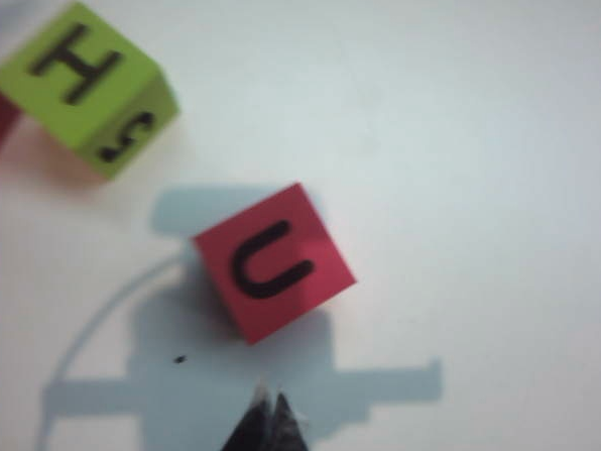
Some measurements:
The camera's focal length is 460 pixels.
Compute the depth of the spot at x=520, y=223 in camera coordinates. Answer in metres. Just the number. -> 0.254
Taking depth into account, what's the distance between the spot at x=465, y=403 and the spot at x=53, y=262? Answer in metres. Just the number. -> 0.217
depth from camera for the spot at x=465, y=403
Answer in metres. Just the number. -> 0.233
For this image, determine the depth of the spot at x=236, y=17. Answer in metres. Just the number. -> 0.264
